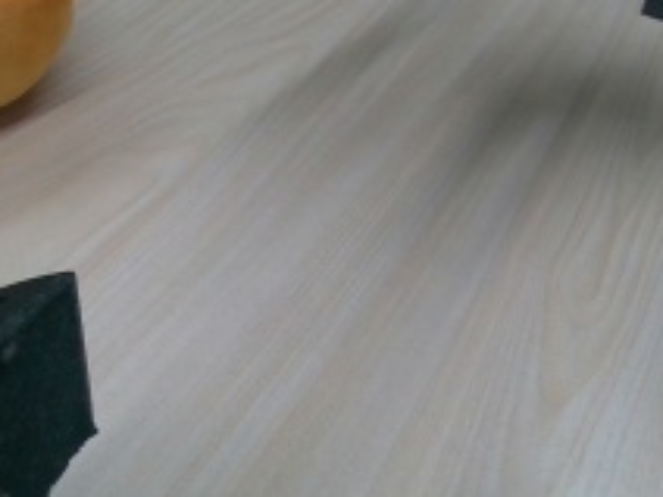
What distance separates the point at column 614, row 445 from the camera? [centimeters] Approx. 19.9 centimetres
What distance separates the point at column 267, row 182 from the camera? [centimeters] Approx. 26.6 centimetres
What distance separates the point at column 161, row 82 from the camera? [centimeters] Approx. 30.6 centimetres
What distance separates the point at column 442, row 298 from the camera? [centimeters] Approx. 23.3 centimetres
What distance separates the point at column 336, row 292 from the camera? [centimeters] Approx. 23.1 centimetres
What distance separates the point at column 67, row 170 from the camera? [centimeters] Approx. 25.9 centimetres
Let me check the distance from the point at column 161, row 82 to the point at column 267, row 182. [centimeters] Approx. 8.1 centimetres
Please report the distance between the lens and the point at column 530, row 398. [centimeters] Approx. 20.8 centimetres
